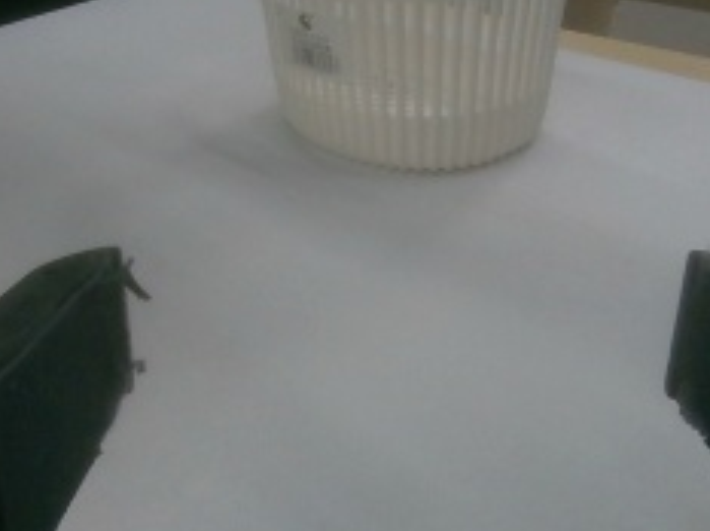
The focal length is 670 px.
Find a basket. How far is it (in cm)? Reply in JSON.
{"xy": [409, 32], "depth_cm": 28.2}
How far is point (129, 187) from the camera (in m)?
0.320
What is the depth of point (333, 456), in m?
0.195
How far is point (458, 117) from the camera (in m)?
0.303
